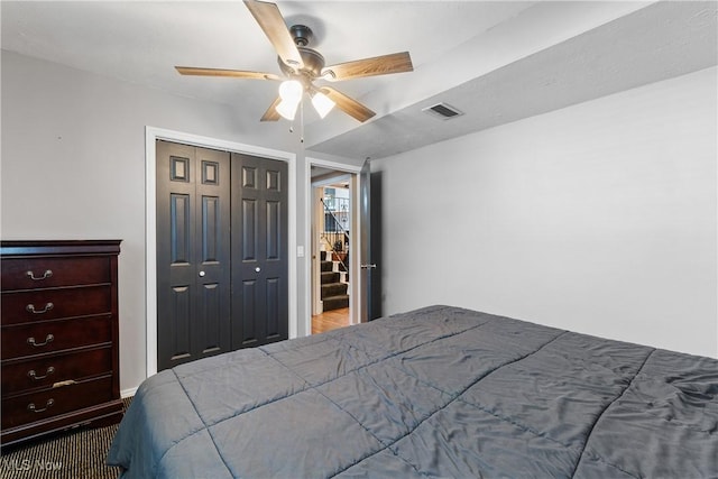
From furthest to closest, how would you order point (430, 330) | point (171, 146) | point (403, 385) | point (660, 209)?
1. point (171, 146)
2. point (660, 209)
3. point (430, 330)
4. point (403, 385)

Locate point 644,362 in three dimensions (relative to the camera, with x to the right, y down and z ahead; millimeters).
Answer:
(1140, 493, 1274)

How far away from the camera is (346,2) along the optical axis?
1.68m

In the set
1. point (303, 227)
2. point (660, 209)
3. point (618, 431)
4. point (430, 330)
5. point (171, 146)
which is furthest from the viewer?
point (303, 227)

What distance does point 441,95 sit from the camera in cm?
223

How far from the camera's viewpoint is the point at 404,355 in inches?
53.1

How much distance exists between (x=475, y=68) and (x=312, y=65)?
1000 mm

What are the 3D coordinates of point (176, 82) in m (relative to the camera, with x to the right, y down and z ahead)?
(-1.43, -1.23, 2.50)

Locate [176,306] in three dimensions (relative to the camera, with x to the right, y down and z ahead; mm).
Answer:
(-1544, 570, 2703)

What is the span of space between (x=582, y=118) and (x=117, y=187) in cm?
354

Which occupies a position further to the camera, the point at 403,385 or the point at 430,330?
the point at 430,330

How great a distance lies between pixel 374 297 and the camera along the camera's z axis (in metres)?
3.93

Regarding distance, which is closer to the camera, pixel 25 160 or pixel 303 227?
pixel 25 160

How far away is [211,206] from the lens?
113 inches

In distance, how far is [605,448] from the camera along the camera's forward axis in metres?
0.76

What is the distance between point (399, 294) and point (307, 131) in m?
2.10

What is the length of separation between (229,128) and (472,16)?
7.18 feet

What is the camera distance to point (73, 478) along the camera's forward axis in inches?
63.8

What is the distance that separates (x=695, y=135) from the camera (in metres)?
1.92

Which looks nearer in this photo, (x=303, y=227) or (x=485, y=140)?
(x=485, y=140)

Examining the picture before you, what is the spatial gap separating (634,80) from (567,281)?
1.40 metres

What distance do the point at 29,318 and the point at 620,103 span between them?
12.9 feet

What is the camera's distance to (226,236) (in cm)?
295
